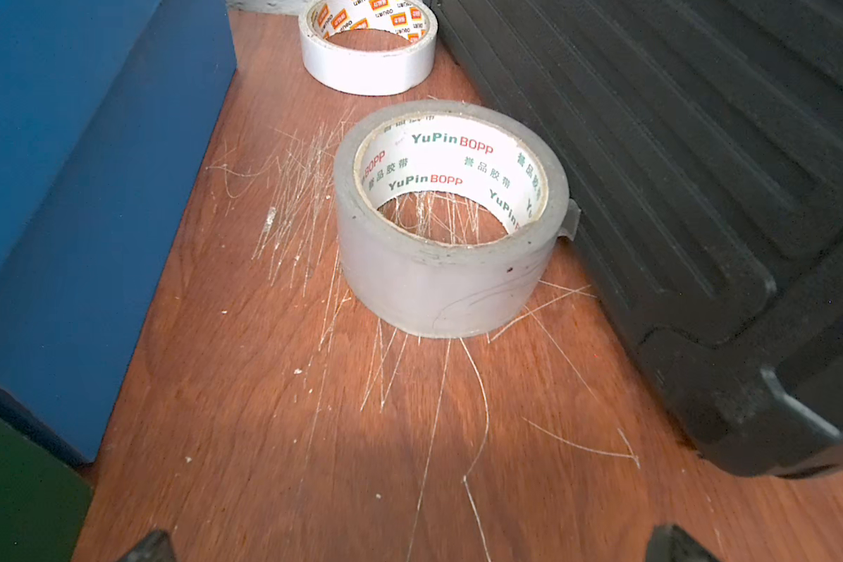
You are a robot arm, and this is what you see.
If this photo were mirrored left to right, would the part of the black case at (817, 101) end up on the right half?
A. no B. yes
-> A.
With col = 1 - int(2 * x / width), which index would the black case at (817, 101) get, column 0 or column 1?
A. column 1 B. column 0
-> B.
